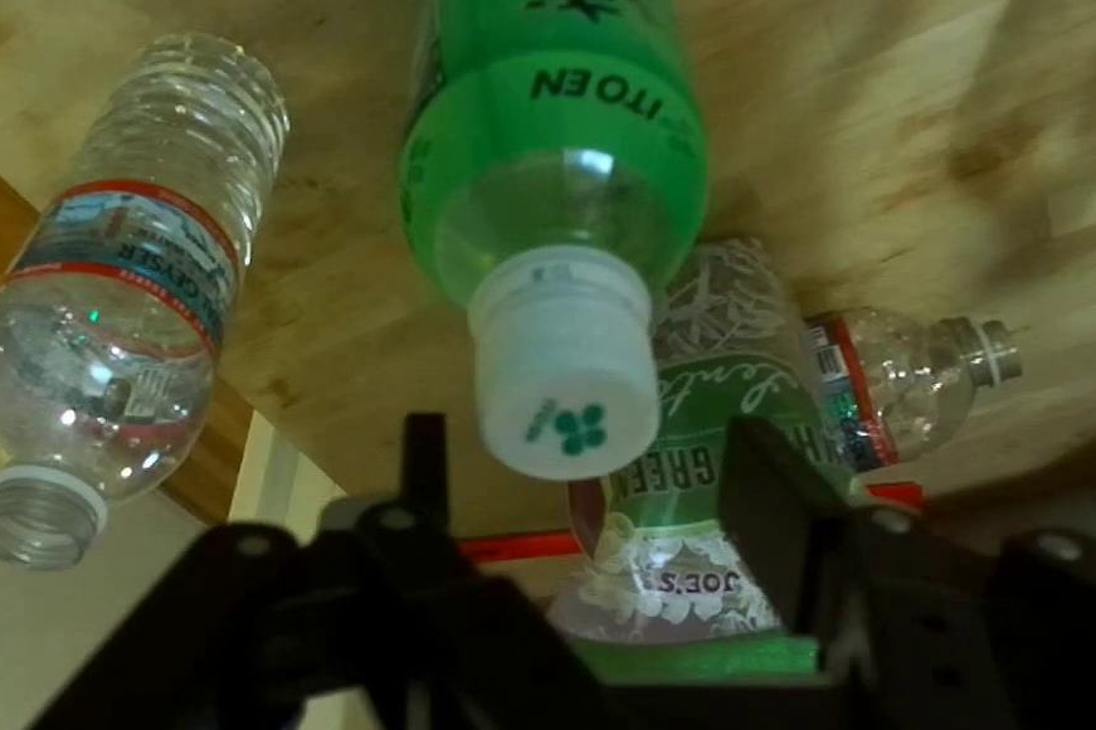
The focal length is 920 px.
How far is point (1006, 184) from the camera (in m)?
0.356
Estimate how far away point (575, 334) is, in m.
0.142
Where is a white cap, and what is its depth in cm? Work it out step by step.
Location: (560, 310)
Endpoints: (553, 245), (575, 478)
Apparent size = √((575 − 553)² + (478 − 245)²) = 234 px
Actual size ≈ 3.9 cm
Distance = focal length × actual size ÷ apparent size = 920 × 3.9 ÷ 234 = 15.3 cm
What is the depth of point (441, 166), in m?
0.174
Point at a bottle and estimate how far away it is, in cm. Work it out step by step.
Location: (96, 344)
Endpoints: (11, 270), (222, 331)
Apparent size = √((222 − 11)² + (331 − 270)²) = 220 px
Actual size ≈ 5.6 cm
Distance = focal length × actual size ÷ apparent size = 920 × 5.6 ÷ 220 = 23.4 cm
